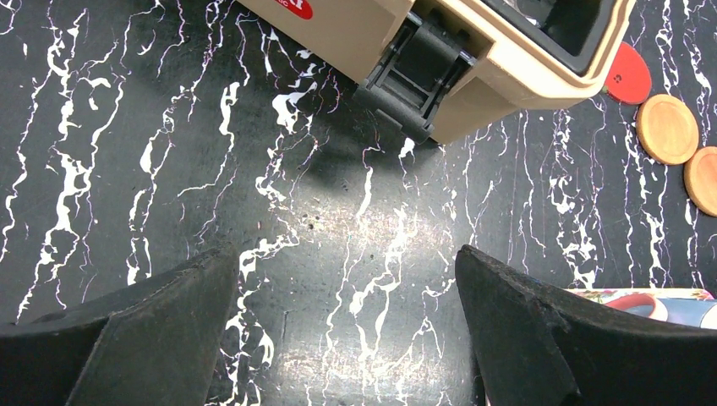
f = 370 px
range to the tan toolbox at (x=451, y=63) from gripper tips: 14 centimeters
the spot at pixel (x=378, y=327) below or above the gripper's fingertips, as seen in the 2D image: below
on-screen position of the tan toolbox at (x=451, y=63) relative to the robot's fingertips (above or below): above
